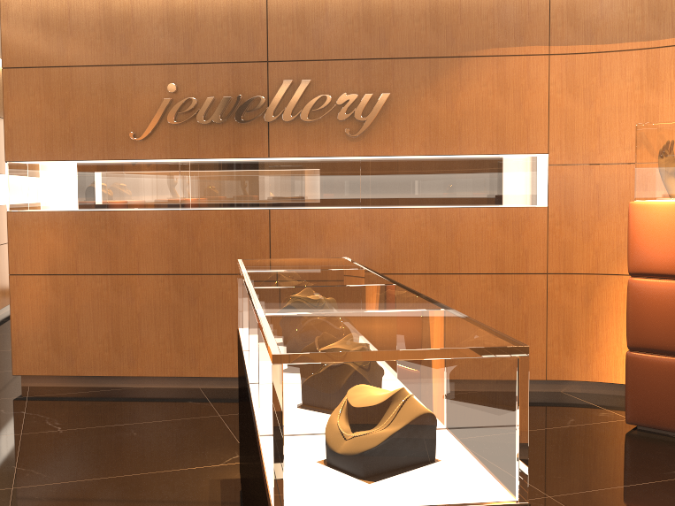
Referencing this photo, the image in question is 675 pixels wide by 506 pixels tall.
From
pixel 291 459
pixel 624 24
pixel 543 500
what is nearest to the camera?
pixel 291 459

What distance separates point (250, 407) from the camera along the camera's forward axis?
2.73 meters

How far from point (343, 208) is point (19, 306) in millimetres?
2755

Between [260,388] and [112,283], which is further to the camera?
[112,283]

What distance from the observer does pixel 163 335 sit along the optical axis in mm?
6259

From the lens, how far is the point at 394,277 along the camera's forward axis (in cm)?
617

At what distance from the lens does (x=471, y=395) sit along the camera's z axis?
1.84 metres

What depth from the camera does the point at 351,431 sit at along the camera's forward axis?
1.80 meters

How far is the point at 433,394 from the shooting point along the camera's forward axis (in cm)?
183

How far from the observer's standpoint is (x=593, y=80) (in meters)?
5.98

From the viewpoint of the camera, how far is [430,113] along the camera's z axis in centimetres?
606

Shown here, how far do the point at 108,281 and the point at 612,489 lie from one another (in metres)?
3.98

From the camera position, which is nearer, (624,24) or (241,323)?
(241,323)

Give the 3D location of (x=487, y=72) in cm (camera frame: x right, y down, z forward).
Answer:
(114, -138, 603)

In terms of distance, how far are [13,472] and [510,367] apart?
11.6 feet

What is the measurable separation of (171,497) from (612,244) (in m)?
3.77

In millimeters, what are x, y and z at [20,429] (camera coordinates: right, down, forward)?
(-2141, 1194, 5215)

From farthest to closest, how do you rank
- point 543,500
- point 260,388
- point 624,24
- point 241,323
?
point 624,24 → point 543,500 → point 241,323 → point 260,388

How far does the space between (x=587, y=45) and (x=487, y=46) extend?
740 millimetres

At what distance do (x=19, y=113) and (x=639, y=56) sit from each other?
4.77 metres

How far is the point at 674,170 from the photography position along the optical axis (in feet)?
16.5

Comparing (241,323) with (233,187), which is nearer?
(241,323)

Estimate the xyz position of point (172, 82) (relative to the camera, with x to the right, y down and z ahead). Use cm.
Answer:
(-130, -134, 610)
